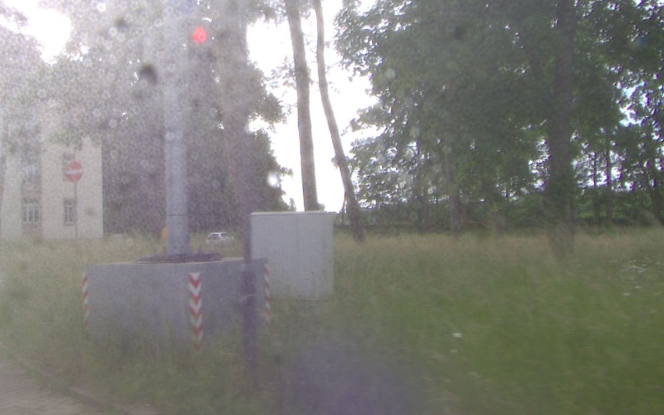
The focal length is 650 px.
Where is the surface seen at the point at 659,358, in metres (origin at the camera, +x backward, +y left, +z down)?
(-4.14, -1.87, 0.86)

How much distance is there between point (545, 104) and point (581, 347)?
12.9 m

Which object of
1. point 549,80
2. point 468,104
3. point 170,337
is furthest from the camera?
point 468,104

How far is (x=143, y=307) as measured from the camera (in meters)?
5.59

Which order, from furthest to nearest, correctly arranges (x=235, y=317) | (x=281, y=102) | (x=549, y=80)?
(x=549, y=80) > (x=281, y=102) > (x=235, y=317)

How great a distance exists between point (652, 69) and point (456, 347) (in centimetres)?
1327

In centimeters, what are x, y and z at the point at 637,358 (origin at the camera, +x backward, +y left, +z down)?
(-442, -188, 92)

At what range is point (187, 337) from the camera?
5698mm

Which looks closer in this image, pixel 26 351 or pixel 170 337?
pixel 170 337

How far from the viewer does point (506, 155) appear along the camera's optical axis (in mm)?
17322

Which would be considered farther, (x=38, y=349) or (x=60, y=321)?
(x=38, y=349)

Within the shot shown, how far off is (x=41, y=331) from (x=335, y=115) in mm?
27335

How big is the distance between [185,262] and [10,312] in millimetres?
4059

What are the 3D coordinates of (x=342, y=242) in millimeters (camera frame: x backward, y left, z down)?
(-10064, -140, 512)

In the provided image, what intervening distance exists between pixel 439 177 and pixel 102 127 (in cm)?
3049

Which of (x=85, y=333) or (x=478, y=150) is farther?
(x=478, y=150)

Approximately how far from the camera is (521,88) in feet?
58.9

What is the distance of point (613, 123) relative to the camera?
1782 centimetres

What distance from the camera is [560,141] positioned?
1707cm

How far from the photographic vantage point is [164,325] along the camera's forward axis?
5665mm

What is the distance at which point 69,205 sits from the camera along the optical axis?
167ft

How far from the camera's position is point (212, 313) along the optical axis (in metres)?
5.91

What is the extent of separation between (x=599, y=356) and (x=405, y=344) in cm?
152
